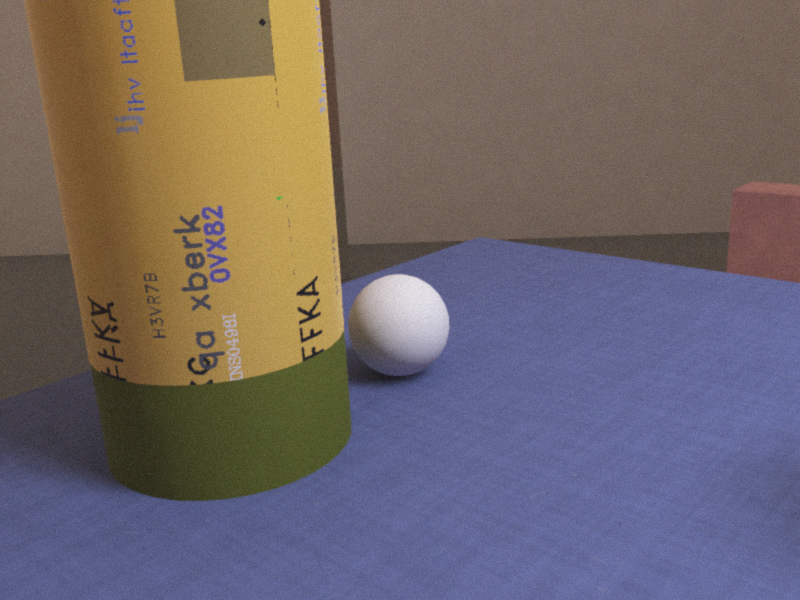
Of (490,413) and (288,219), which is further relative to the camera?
(490,413)

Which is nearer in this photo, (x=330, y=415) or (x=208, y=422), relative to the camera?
(x=208, y=422)

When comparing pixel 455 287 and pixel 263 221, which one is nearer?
pixel 263 221

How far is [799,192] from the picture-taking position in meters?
1.874

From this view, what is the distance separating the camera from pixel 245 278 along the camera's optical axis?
0.784 ft

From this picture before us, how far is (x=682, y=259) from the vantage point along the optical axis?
3.123 metres

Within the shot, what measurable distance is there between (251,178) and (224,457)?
8.7 cm

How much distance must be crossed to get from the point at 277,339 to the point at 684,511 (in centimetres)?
13.2

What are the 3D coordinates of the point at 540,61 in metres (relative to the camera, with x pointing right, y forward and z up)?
(0.581, 3.343, 0.986)

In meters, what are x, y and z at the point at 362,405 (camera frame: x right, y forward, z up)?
(-0.015, 0.318, -0.042)

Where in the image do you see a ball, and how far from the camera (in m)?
(398, 325), 0.321 m

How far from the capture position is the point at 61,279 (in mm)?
3321

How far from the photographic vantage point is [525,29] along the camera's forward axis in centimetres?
330.9

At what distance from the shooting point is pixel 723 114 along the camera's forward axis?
11.008ft

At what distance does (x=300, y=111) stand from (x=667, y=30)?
339.0 centimetres

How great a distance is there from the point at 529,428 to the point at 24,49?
3765mm

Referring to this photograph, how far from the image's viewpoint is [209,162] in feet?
0.742

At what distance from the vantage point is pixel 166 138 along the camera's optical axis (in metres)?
0.222
